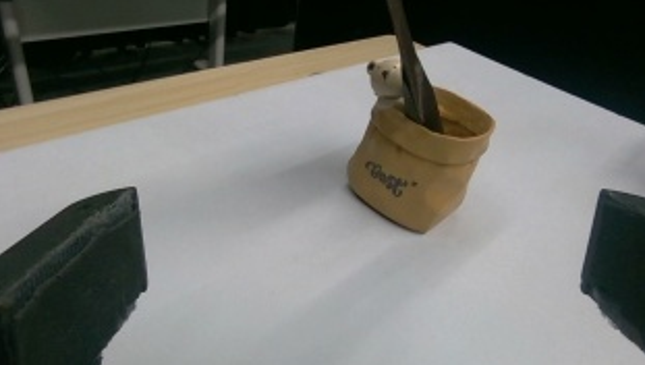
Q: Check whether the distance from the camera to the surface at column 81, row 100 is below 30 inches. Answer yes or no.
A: yes
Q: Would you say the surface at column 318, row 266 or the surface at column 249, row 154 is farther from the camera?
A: The surface at column 249, row 154, it's more distant.
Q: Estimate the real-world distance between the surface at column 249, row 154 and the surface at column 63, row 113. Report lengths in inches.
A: About 7.1 inches, straight-line.
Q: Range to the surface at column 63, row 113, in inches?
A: Depth: 15.4 inches.
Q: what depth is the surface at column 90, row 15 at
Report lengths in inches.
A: 59.2 inches, roughly.
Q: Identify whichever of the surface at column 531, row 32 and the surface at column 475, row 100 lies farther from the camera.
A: The surface at column 531, row 32 is the more distant one.
